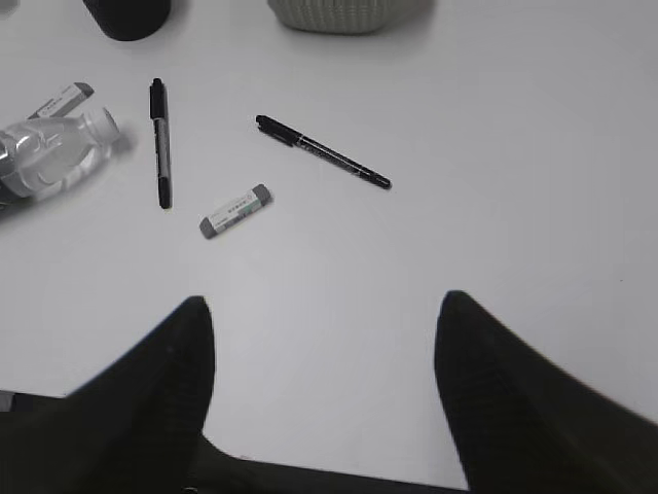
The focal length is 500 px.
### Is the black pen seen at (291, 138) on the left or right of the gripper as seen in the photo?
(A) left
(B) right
(A)

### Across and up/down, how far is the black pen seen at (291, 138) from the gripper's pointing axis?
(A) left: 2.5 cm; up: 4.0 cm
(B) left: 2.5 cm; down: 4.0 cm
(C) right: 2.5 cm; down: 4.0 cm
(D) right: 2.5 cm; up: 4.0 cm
(B)

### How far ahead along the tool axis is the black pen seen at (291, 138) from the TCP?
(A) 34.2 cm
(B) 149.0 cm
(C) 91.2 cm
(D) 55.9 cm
(A)

